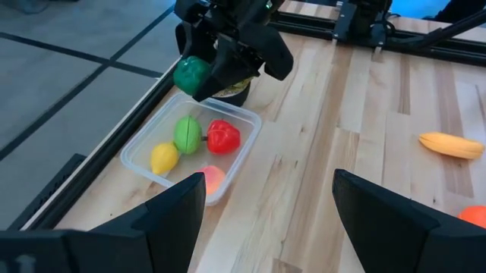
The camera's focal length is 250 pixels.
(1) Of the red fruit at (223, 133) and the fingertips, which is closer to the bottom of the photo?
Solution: The fingertips.
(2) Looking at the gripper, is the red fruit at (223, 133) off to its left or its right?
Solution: Left.
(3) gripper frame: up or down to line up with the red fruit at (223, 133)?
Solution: Down.
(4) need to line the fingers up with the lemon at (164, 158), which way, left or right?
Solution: Left.
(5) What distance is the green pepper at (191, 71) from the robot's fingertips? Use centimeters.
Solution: 21.1 cm.
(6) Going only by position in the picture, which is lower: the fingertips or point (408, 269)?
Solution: Point (408, 269).
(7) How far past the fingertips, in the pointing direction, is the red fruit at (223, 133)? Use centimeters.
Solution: 28.0 cm.
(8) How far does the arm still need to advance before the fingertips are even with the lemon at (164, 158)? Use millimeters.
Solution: 261 mm.
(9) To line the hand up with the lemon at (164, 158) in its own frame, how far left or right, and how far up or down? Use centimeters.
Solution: 14.0 cm to the left and 10.7 cm down.
